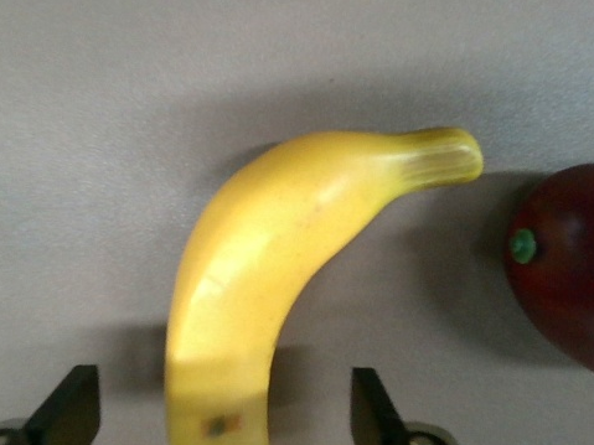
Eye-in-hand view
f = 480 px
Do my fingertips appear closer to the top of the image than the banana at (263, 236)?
No

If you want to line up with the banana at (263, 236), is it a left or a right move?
Right!

